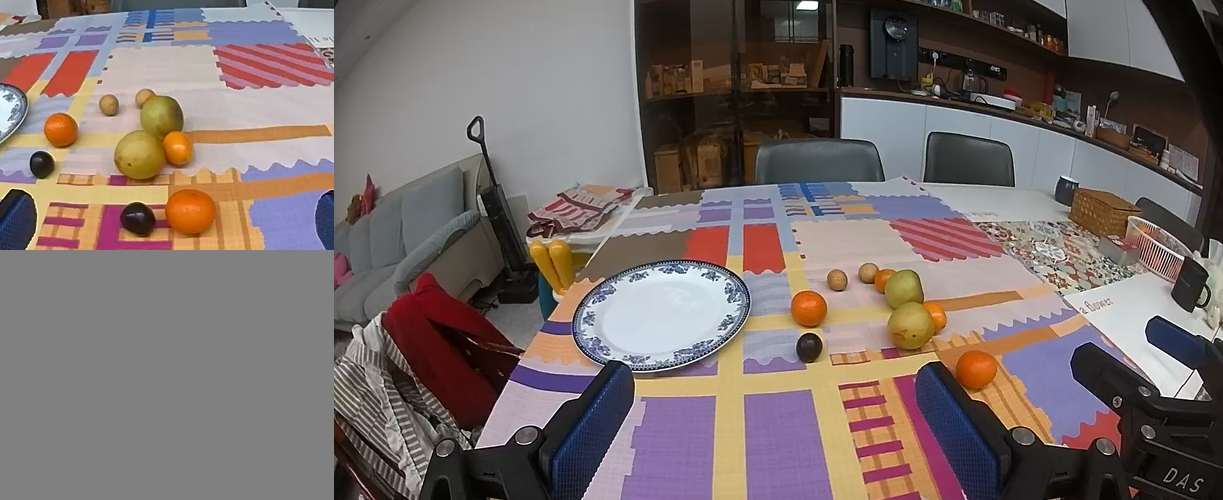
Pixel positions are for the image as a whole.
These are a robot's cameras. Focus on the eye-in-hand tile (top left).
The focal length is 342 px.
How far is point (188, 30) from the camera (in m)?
0.722
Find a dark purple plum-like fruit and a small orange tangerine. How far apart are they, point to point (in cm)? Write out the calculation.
Dark purple plum-like fruit: at (137, 219), depth ≈ 26.2 cm
Small orange tangerine: at (177, 147), depth ≈ 33.7 cm
Difference across the image ≈ 5.8 cm
Depth difference = 33.7 − 26.2 = 7.5 cm
Distance = √(difference across the image² + depth difference²) = √(5.8² + 7.5²) = 9.5 cm
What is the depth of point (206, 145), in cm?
37.7
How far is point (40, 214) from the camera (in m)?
0.289
